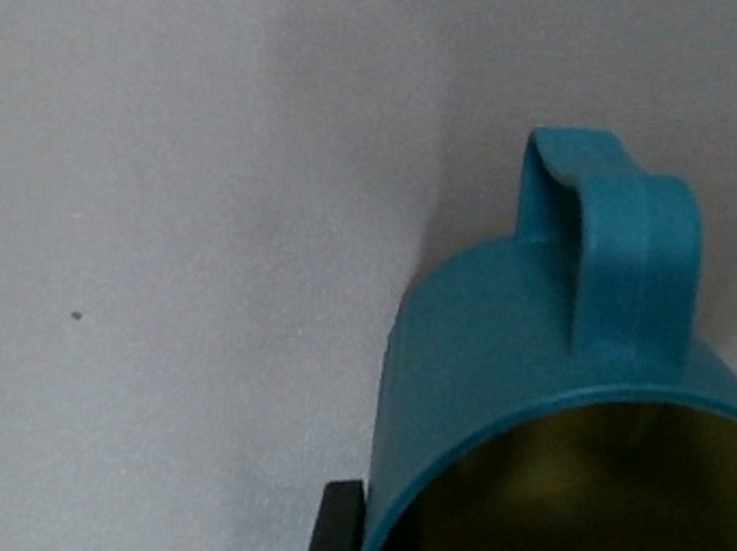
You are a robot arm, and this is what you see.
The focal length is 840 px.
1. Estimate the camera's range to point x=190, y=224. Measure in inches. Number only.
8.3
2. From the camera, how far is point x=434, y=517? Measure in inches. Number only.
7.8
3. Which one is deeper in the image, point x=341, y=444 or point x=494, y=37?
point x=341, y=444
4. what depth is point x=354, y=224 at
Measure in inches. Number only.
8.2
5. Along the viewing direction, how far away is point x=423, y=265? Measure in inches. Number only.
8.2
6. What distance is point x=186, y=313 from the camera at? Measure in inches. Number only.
8.6
